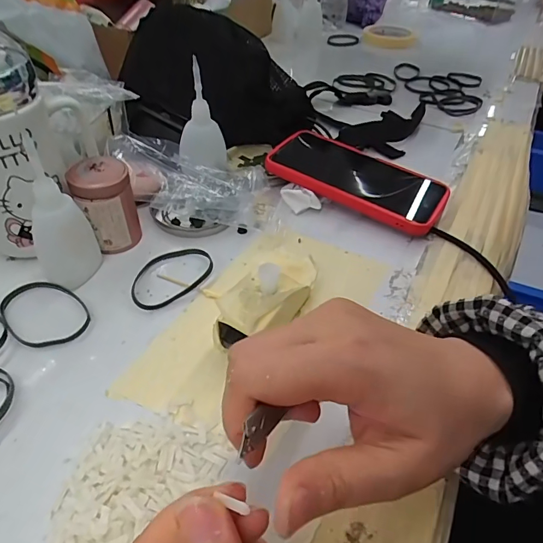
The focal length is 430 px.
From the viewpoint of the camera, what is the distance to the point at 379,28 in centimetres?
87.9

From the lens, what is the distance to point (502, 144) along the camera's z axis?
51.5 cm

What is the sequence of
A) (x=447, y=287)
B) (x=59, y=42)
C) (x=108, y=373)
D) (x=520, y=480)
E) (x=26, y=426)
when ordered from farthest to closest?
1. (x=59, y=42)
2. (x=447, y=287)
3. (x=108, y=373)
4. (x=26, y=426)
5. (x=520, y=480)

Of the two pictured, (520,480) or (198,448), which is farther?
(198,448)

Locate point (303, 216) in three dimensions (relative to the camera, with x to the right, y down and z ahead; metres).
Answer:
(0.029, -0.051, 0.396)

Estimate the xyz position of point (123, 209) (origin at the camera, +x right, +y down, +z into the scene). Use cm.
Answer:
(-11.5, -4.8, 33.2)

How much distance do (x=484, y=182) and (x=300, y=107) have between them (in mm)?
213

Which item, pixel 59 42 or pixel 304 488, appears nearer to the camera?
pixel 304 488

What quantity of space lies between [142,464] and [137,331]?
0.096 m

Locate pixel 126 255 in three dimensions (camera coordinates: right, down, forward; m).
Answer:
(-0.120, -0.013, 0.354)

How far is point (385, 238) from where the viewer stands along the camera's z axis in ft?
1.251

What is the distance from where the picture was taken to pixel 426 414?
0.531 feet

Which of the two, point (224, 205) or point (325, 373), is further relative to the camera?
point (224, 205)

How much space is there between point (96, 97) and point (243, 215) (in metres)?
0.178

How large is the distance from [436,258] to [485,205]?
0.103m

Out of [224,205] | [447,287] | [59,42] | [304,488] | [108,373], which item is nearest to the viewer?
[304,488]

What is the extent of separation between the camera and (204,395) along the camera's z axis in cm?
26.3

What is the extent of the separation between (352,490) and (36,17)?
50.3 centimetres

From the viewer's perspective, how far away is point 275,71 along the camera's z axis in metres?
0.485

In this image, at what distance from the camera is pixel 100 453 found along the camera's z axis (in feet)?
0.758

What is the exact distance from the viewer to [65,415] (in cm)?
25.1

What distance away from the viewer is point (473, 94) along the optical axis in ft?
2.058

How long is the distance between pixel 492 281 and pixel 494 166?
19.1cm
